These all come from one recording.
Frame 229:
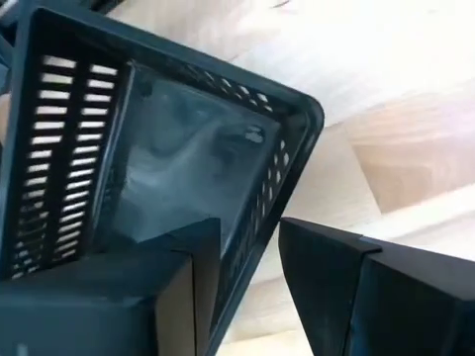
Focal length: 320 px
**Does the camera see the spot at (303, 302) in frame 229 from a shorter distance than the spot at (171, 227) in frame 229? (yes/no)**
Yes

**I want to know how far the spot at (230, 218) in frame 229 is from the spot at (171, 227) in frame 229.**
Measured in 3D, the distance from the spot at (230, 218) in frame 229 to the spot at (171, 227) in frame 229 is 0.036 m.

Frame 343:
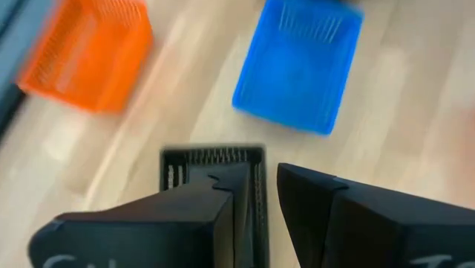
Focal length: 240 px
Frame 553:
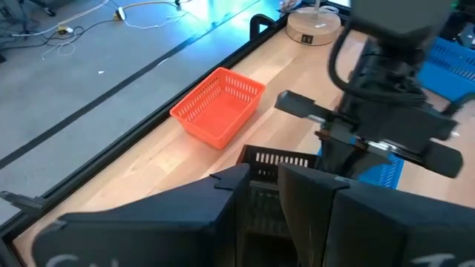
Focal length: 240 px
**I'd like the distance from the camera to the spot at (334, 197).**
The estimated depth of the spot at (334, 197) from the camera is 0.062 m.

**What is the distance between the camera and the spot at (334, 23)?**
Relative to the camera, the spot at (334, 23) sits at a depth of 0.633 m.

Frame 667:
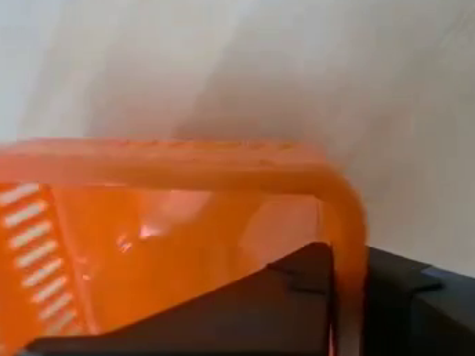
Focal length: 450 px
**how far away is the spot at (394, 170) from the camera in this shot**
The spot at (394, 170) sits 0.130 m from the camera.

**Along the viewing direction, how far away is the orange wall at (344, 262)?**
The depth at the orange wall at (344, 262) is 0.076 m.

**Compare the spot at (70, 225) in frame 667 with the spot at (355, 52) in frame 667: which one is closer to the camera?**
Comparing the spot at (70, 225) in frame 667 and the spot at (355, 52) in frame 667, the smaller distance from the camera belongs to the spot at (355, 52) in frame 667.

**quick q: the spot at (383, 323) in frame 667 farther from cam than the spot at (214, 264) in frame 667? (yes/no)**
No

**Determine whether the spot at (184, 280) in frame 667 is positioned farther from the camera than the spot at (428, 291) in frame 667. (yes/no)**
Yes

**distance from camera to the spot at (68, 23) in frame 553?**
The distance from the camera to the spot at (68, 23) in frame 553 comes out to 2.428 m.

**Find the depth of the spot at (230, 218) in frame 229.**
The photo places the spot at (230, 218) in frame 229 at a depth of 0.170 m.

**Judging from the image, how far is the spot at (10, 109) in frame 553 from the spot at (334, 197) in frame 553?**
Going straight from the spot at (10, 109) in frame 553 to the spot at (334, 197) in frame 553 covers 2.358 m.

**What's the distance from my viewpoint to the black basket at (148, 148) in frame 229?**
The depth at the black basket at (148, 148) in frame 229 is 0.172 m.

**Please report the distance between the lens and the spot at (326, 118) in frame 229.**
Along the camera's viewing axis, the spot at (326, 118) in frame 229 is 0.148 m out.

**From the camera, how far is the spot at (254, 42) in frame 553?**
Judging by eye, the spot at (254, 42) in frame 553 is 0.628 m from the camera.

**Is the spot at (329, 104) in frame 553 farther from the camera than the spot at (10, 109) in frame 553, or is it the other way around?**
From the camera's viewpoint, the farther of the spot at (329, 104) in frame 553 and the spot at (10, 109) in frame 553 is the spot at (10, 109) in frame 553.

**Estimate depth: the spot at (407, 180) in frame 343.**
The estimated depth of the spot at (407, 180) in frame 343 from the camera is 0.302 m.

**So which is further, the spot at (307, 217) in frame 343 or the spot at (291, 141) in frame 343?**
Given the spot at (307, 217) in frame 343 and the spot at (291, 141) in frame 343, the farther one from the lens is the spot at (291, 141) in frame 343.

